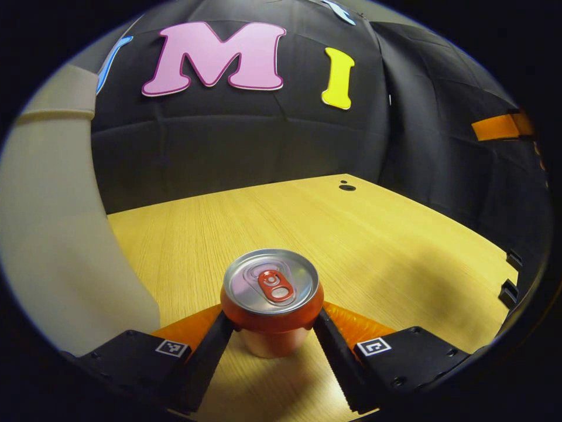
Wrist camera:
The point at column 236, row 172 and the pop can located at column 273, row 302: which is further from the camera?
My answer is the point at column 236, row 172.
